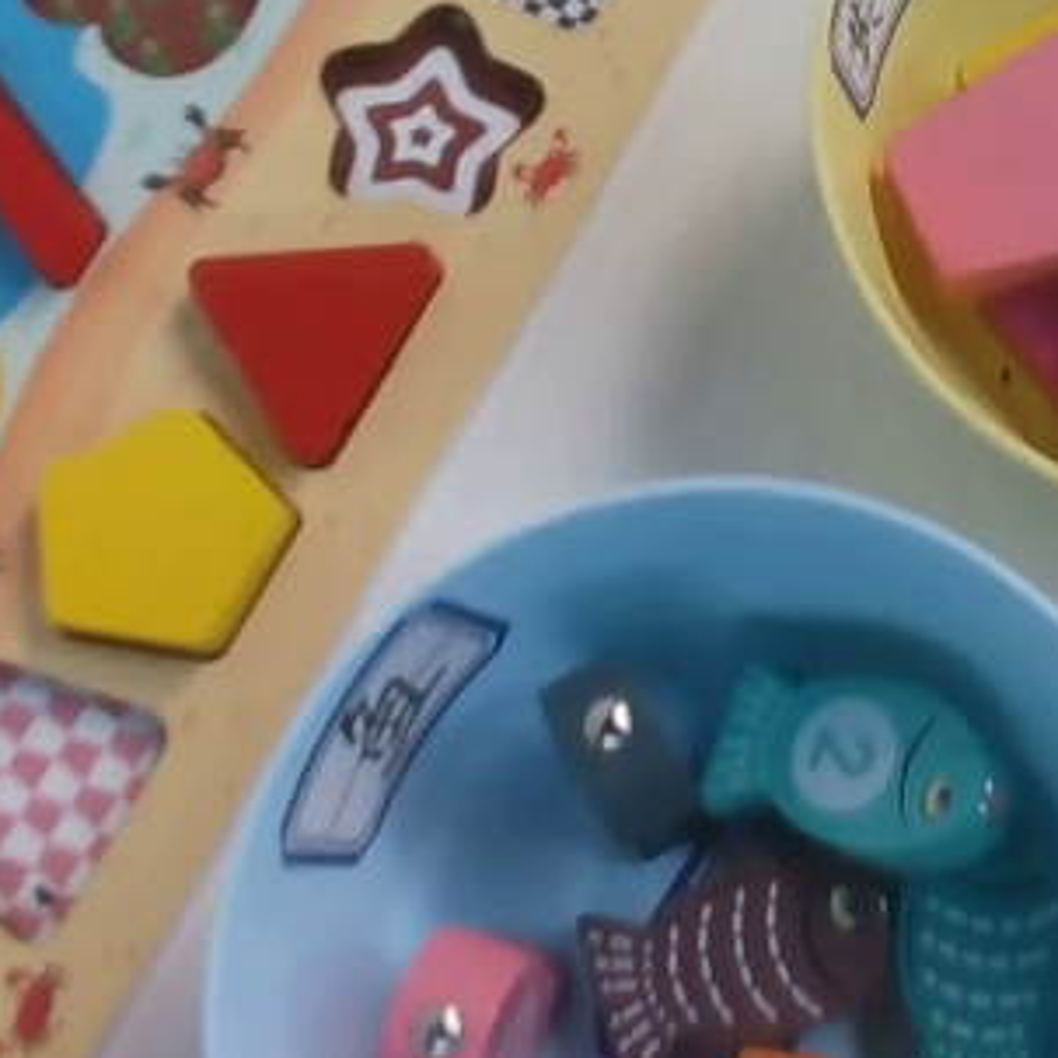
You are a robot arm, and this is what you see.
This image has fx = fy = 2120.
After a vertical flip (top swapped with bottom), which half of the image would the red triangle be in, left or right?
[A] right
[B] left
B

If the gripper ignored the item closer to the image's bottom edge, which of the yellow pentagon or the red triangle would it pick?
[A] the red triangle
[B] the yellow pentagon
A

